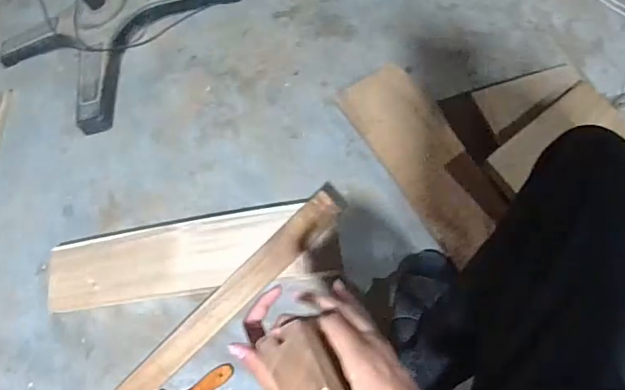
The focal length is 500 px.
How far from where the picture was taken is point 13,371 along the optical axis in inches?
31.36

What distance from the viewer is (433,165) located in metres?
0.830

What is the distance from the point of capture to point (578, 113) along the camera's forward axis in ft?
2.618

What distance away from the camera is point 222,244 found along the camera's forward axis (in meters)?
0.830

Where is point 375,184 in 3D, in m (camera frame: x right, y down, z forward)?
(0.107, -0.019, 0.861)

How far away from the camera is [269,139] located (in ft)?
2.971

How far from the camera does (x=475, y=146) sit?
842 millimetres

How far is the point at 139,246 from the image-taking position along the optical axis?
32.84 inches

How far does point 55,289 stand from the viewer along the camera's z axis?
81.3 cm

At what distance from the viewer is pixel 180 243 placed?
836 mm
